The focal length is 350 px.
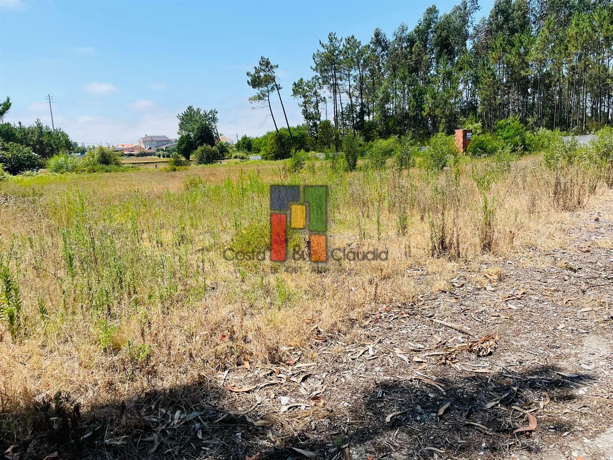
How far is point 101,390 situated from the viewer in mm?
2146

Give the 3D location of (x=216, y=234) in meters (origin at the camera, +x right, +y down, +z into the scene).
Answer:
(-1.46, 0.08, 5.71)

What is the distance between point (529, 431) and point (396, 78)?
47.3m

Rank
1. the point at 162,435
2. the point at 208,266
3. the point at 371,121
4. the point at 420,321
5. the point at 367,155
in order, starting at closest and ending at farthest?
the point at 162,435, the point at 420,321, the point at 208,266, the point at 367,155, the point at 371,121

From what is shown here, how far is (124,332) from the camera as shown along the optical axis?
2.75m

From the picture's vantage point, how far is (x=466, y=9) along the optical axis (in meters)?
46.6

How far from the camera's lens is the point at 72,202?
23.9ft

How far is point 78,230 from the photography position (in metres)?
4.39

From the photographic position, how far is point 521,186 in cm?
738

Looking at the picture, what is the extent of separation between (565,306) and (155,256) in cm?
450

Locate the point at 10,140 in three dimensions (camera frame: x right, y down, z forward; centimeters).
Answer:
(-4029, -1214, 4775)

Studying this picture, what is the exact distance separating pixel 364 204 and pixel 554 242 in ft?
11.1

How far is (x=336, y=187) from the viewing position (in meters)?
8.23

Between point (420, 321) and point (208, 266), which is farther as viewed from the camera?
point (208, 266)

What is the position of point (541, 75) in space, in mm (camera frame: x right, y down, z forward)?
(24743, -16221, 36875)

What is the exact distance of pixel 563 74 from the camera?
113ft

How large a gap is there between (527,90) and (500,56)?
19.2 ft

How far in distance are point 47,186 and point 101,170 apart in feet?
55.9

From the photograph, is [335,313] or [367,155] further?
[367,155]

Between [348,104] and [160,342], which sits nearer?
[160,342]

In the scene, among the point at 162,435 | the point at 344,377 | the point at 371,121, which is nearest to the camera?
the point at 162,435

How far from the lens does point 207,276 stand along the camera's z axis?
13.5ft

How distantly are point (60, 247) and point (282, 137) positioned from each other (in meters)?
37.5
